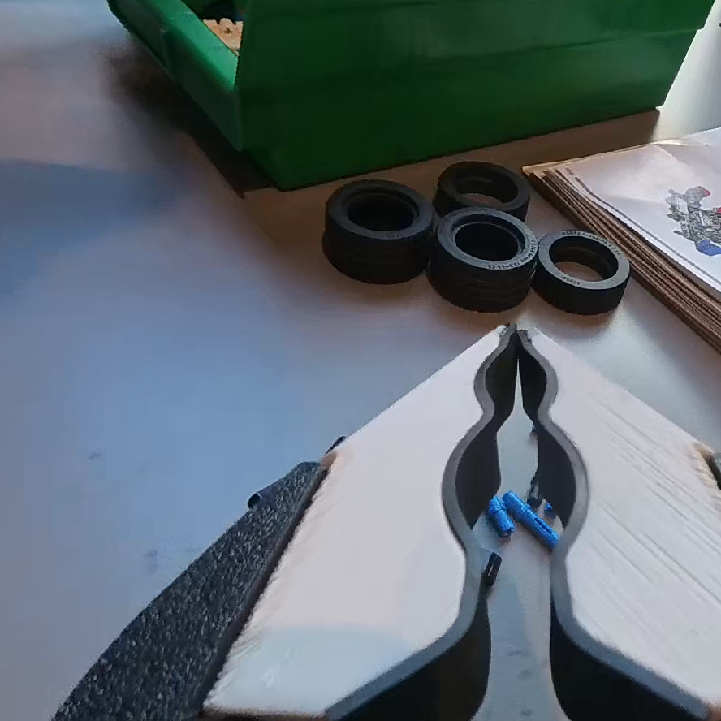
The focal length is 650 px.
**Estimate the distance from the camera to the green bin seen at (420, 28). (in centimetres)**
~28.2 cm.

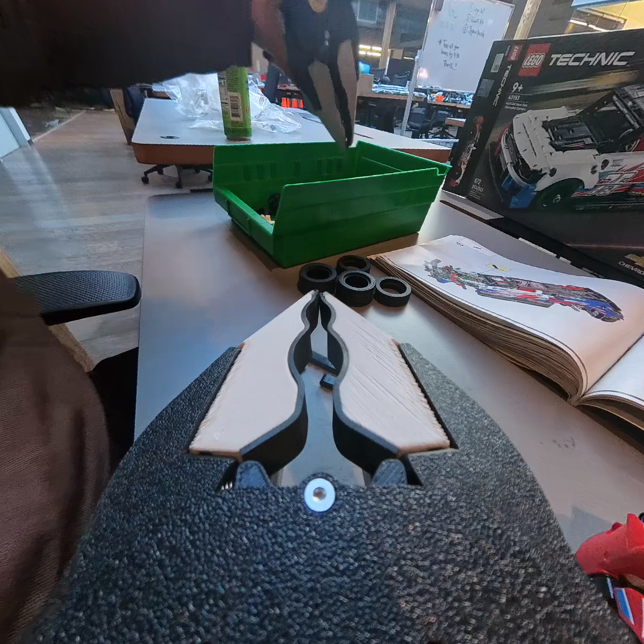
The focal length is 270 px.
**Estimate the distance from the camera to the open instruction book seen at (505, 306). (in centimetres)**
~26.9 cm.

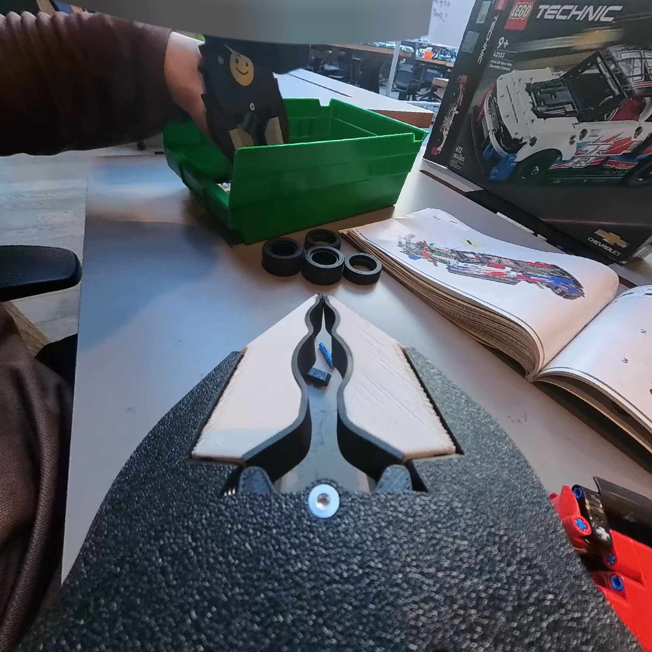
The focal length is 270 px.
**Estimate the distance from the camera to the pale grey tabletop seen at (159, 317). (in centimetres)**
~23.3 cm.

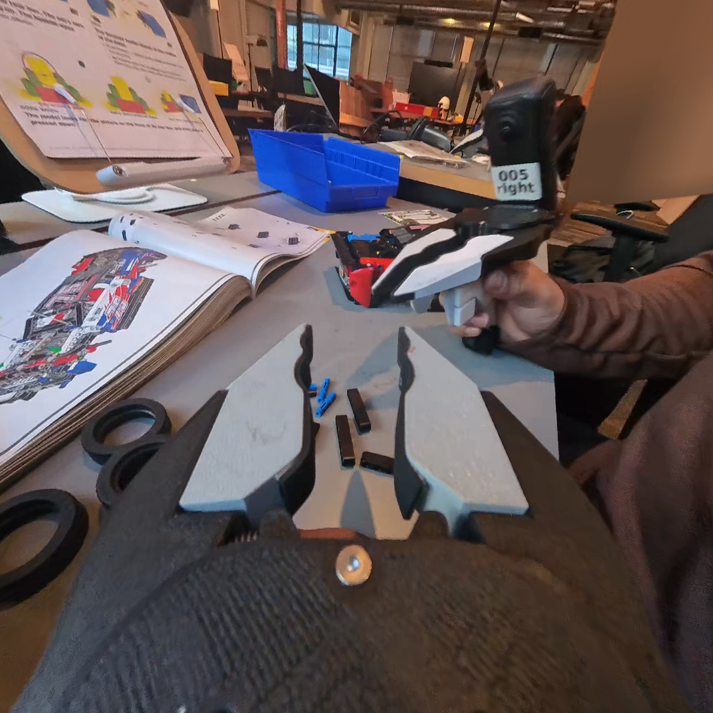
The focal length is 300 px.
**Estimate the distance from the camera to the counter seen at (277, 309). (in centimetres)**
~32.2 cm.

